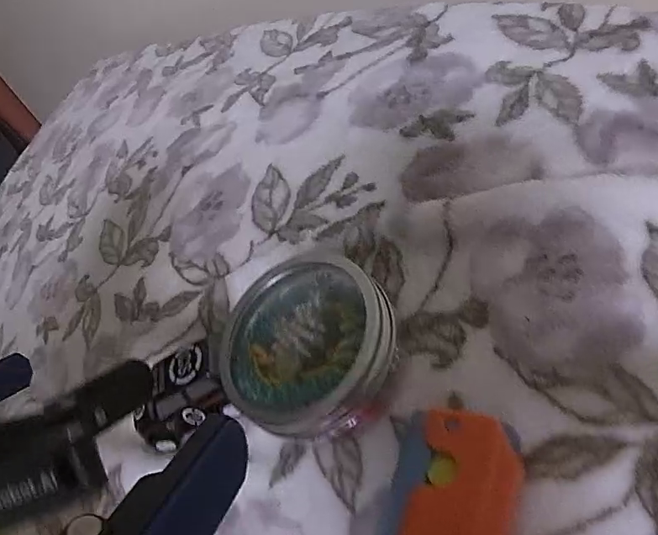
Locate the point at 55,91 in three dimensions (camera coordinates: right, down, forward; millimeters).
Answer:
(-617, -367, 971)

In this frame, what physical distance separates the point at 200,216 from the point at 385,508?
20.5 cm

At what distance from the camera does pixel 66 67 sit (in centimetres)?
82.4

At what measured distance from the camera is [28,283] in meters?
0.402

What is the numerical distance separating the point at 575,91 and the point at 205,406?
0.732ft

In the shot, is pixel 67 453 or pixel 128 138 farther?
pixel 128 138

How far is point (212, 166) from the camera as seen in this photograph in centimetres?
33.2

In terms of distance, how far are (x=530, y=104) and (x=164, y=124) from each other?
303 millimetres

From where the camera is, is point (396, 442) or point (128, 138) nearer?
point (396, 442)

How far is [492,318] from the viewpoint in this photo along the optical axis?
0.183 metres

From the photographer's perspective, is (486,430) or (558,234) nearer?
(486,430)

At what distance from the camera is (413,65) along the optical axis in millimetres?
285

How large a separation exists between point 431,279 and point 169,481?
143 millimetres

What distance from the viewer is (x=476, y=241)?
0.660 ft

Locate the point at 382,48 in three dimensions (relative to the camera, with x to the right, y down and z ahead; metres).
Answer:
(0.029, -0.139, 0.309)

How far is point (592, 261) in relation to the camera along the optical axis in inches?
6.76

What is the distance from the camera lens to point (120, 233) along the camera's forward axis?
351 mm
